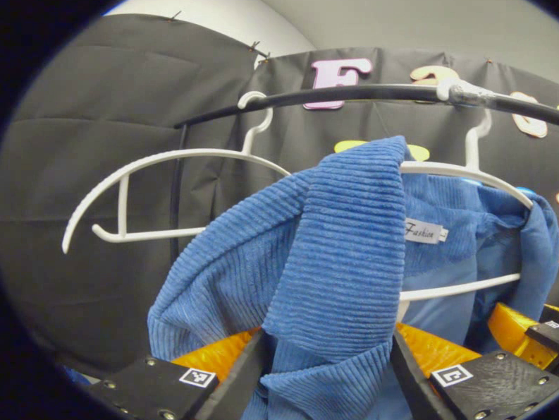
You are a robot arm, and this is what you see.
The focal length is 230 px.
Q1. Distance from camera to point (235, 74): does it exceed 76 inches? Reply YES or NO.
A1. NO.

Q2. What depth would a depth sensor at the camera report for point (250, 181)? Give it in inches. No need to be exact. Spell it out.
A2. Thirty-five inches.

Q3. In this photo, does point (281, 117) lie less than 14 inches from the point the shot was taken from? Reply YES or NO.
A3. NO.

Q4. Point (371, 76): more than 10 inches from the lens or not? Reply YES or NO.
A4. YES.

Q5. Estimate the real-world distance between point (281, 117) and point (318, 364). Give it in inches. No need to be exact. Spell it out.
A5. Thirty-eight inches.

Q6. What depth would a depth sensor at the camera report for point (167, 92)? Give it in inches. No need to be exact. Spell it out.
A6. Thirty inches.

Q7. What's the as-the-crow-flies distance from point (250, 181) to point (378, 59)? Give it in inches. No need to be exact. Spell it out.
A7. Thirty-three inches.

